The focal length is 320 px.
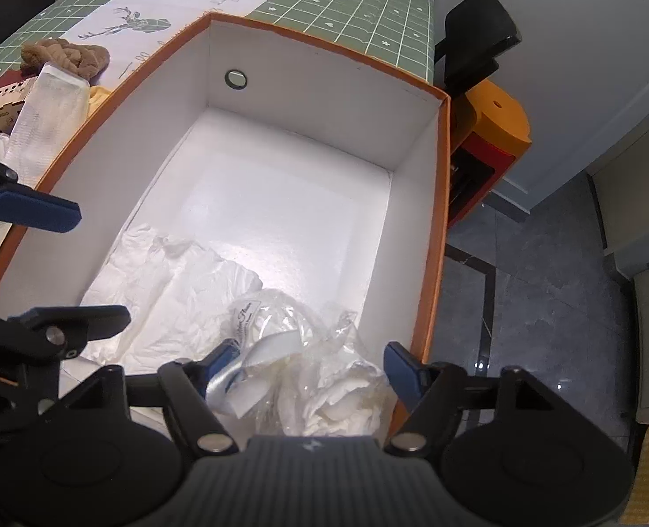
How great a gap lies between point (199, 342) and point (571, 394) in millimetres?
1746

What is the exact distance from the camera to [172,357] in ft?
0.639

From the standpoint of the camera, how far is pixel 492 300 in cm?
125.5

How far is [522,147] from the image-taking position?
0.786m

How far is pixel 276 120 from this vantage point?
307mm

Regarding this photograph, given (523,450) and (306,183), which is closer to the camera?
(523,450)

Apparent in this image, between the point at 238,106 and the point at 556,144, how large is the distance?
127.5 cm

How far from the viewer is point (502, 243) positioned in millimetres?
1381

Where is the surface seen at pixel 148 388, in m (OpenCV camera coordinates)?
(-0.049, 0.035, 0.078)

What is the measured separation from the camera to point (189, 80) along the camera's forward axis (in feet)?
0.787

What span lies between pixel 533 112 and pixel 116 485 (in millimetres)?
1342

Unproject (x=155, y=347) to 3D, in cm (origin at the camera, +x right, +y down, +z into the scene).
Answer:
(-11.2, 5.6, 19.5)

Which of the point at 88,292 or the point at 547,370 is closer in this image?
the point at 88,292

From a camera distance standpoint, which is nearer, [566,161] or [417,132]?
[417,132]

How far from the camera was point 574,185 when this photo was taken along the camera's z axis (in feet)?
5.923

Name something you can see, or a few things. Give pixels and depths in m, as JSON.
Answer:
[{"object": "packet", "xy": [318, 369], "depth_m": 0.122}]

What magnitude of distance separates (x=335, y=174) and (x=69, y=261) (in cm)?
24.4

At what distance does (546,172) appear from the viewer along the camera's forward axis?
3.780 ft
